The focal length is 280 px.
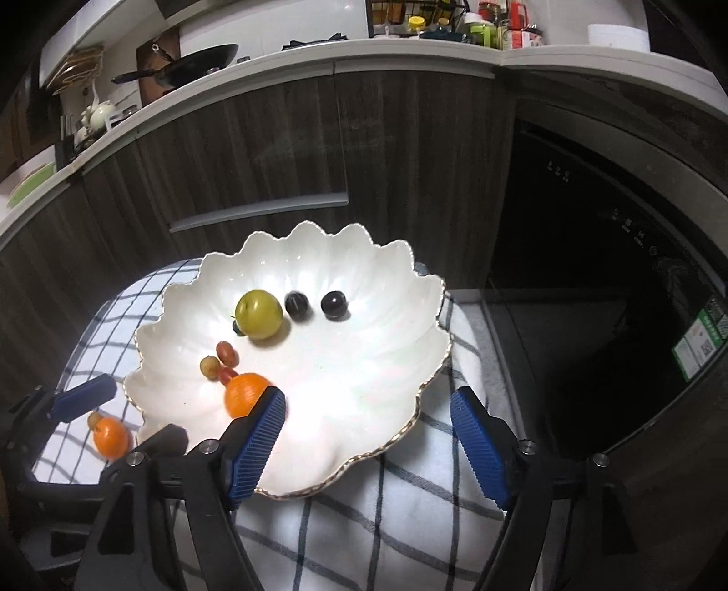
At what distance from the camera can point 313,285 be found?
310mm

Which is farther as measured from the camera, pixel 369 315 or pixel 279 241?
pixel 279 241

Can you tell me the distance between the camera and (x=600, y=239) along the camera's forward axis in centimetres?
28.9

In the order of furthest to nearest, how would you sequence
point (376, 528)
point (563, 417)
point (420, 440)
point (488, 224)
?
1. point (488, 224)
2. point (563, 417)
3. point (420, 440)
4. point (376, 528)

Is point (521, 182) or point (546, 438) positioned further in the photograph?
point (521, 182)

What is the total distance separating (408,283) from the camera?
245mm

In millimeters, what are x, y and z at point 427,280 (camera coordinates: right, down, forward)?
(49, -27, 227)

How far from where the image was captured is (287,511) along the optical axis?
16.0cm

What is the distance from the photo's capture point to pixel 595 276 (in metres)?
0.314

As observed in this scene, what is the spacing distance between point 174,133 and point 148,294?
489 mm

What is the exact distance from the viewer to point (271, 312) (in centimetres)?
25.0

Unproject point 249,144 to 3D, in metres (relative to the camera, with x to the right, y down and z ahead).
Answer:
(-0.291, -0.414, 0.552)

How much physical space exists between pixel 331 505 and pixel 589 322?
43.0 cm

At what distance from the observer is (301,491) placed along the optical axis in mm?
115

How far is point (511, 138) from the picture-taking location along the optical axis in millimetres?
495

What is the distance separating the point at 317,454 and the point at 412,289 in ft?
0.505

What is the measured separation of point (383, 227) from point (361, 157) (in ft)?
0.677

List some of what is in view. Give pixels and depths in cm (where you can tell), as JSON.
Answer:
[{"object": "little brown fruit", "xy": [95, 419]}, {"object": "dark cherry", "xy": [296, 304], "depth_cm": 27.8}, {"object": "wok", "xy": [196, 62]}]
